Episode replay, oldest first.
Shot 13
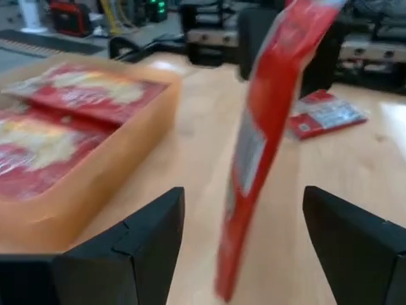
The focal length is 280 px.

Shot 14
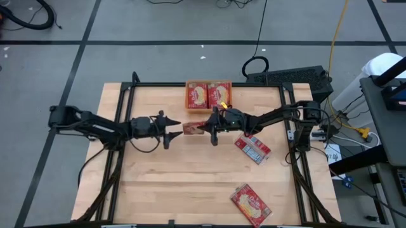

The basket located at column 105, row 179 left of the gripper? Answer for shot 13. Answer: Yes.
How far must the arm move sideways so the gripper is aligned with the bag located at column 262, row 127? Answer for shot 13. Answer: Right by 0.2 inches.
